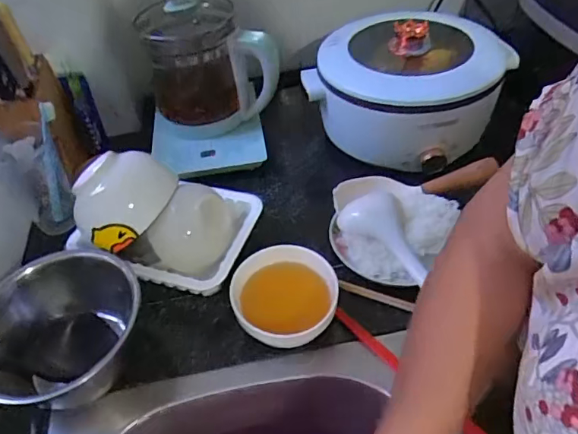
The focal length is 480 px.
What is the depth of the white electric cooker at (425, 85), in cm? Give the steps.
Edge pixels: (300, 72), (507, 72)
Actual size ≈ 30.5 cm
Apparent size = 507 − 300 = 207 px
Distance = focal length × actual size / apparent size = 480 × 30.5 / 207 = 70.7 cm
